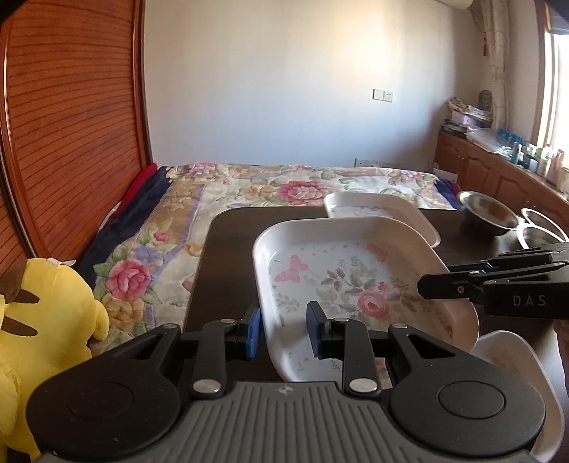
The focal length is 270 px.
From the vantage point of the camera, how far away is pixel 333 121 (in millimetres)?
1826

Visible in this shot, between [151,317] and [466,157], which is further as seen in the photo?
[466,157]

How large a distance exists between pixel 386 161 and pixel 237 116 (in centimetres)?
124.2

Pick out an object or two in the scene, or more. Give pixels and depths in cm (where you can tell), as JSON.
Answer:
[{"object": "flowered bedspread", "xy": [249, 192], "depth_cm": 104.1}, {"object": "yellow plush toy", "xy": [46, 313]}, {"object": "dark wooden table", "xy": [228, 249], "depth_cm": 30.9}, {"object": "shiny steel bowl", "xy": [487, 214]}]

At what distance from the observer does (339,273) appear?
0.194 m

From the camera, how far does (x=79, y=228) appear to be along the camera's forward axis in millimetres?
581

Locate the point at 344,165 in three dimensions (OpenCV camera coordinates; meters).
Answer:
(0.463, -0.664, 2.031)

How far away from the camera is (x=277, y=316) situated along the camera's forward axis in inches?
6.34

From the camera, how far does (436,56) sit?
1.459 metres

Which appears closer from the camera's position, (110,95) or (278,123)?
(110,95)

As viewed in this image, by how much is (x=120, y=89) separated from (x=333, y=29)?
1.540 metres

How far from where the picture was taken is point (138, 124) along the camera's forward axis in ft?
2.861

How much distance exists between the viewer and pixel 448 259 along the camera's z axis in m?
0.303

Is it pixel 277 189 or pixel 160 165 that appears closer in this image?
pixel 277 189

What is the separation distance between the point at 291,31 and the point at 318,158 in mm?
1030

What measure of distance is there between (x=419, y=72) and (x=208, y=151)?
5.927 feet

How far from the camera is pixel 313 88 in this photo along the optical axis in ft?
5.493

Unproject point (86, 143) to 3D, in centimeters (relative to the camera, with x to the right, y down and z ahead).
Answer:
(-59.3, -30.7, 56.8)
